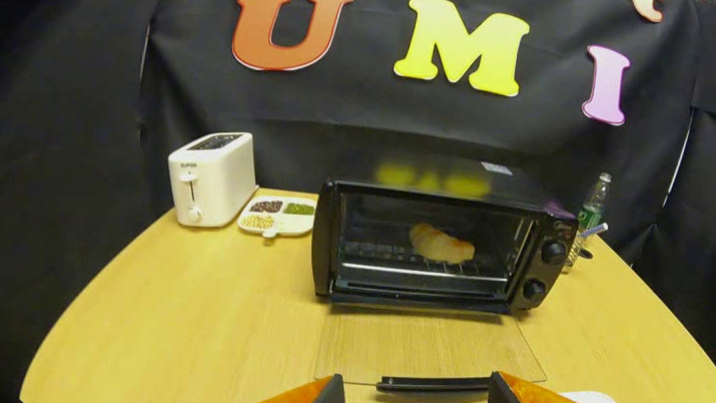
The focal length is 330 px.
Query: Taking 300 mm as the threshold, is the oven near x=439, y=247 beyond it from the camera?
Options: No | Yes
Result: Yes
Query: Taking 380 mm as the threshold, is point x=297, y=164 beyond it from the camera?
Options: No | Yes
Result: Yes
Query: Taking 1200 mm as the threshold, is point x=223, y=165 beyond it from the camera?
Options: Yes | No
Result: No
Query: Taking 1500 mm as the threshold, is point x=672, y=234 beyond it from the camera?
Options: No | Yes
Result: No
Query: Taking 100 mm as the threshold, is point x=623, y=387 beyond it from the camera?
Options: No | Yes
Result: Yes
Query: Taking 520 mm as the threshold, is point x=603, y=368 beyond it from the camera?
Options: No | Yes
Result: No
